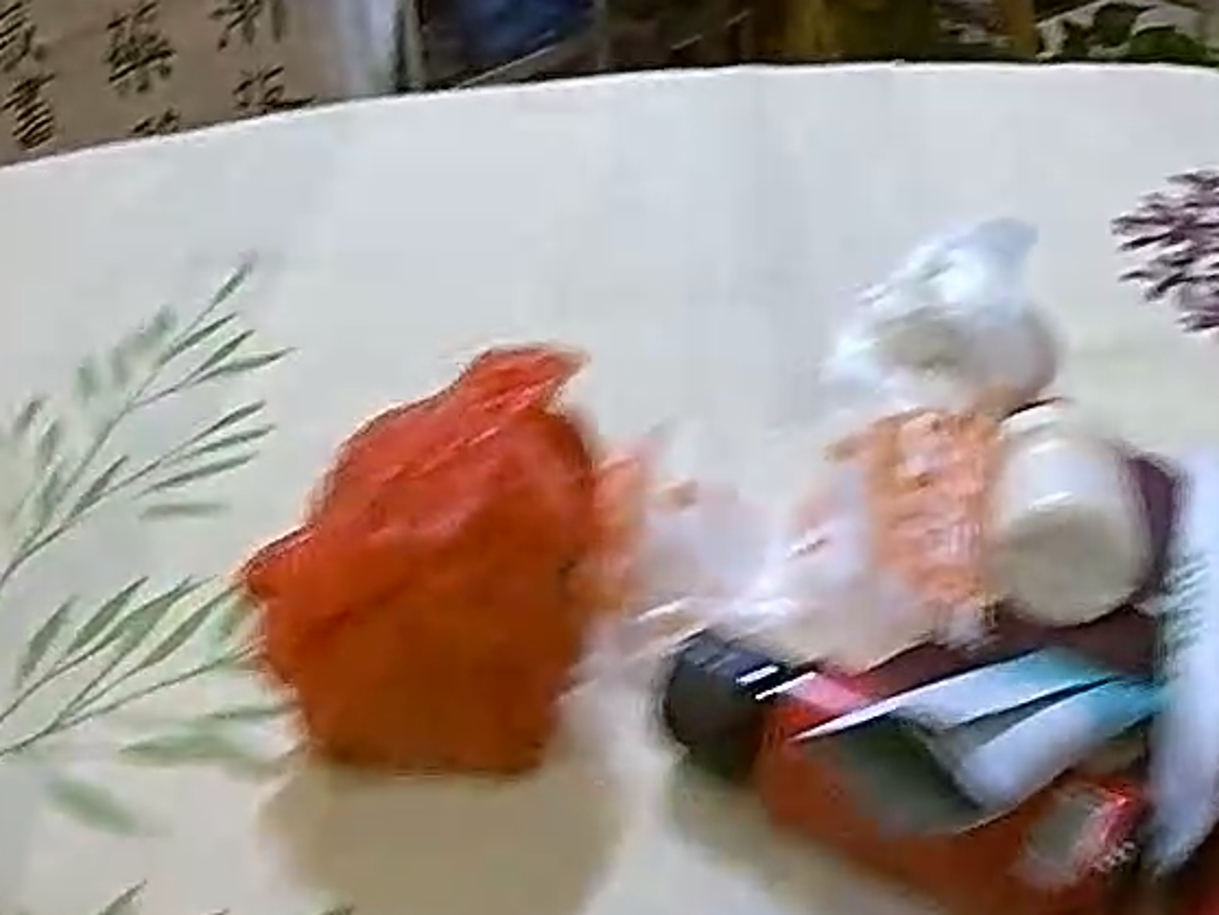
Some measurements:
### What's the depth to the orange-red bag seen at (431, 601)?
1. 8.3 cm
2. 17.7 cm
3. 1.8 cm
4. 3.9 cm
2

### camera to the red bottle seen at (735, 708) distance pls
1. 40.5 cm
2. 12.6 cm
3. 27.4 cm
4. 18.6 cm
4

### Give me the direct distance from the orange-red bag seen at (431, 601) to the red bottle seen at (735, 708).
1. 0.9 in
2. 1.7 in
2

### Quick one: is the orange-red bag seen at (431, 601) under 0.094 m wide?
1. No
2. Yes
2

